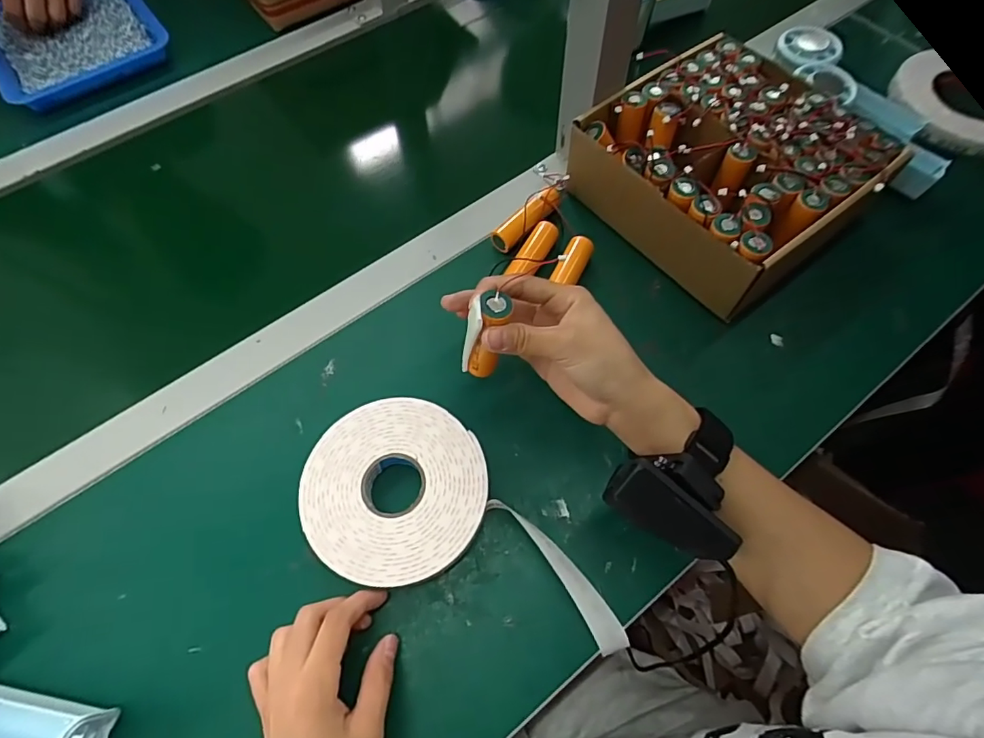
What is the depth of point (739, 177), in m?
0.40
